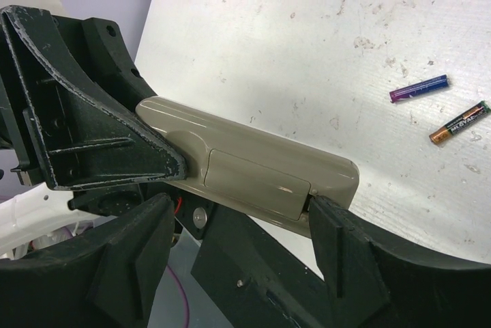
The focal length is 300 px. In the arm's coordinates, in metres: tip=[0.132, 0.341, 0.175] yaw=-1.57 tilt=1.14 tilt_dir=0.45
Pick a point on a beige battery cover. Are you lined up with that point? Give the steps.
Beige battery cover: at (258, 172)
Spot straight below the gripper: (252, 199)
Error right in the picture: about 0.006 m
Error up in the picture: about 0.013 m
Picture right, in the arm's axes = (cos(yaw), sin(yaw)) = (cos(-1.57), sin(-1.57)) = (0.001, -1.000)
Picture up, in the arm's axes = (-sin(yaw), cos(yaw)) = (1.000, 0.001)
Move = error right * picture right + error up * picture up = 0.006 * (0.001, -1.000) + 0.013 * (1.000, 0.001) = (0.013, -0.006) m
Goal = tip + move = (0.132, 0.341) + (0.013, -0.006) = (0.145, 0.335) m
Distance to move = sqrt(0.013^2 + (-0.006)^2) = 0.014 m
Lined up (within 0.02 m)? 0.014 < 0.02, so yes
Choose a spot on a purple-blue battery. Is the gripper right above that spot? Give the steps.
Purple-blue battery: at (432, 85)
Spot straight below the gripper: (252, 199)
Error right in the picture: about 0.057 m
Error up in the picture: about 0.088 m
Picture right, in the arm's axes = (cos(yaw), sin(yaw)) = (cos(-1.57), sin(-1.57)) = (0.001, -1.000)
Picture up, in the arm's axes = (-sin(yaw), cos(yaw)) = (1.000, 0.001)
Move = error right * picture right + error up * picture up = 0.057 * (0.001, -1.000) + 0.088 * (1.000, 0.001) = (0.088, -0.057) m
Goal = tip + move = (0.132, 0.341) + (0.088, -0.057) = (0.220, 0.284) m
Distance to move = sqrt(0.088^2 + (-0.057)^2) = 0.105 m
Lined up (within 0.02 m)? 0.105 >= 0.02, so no
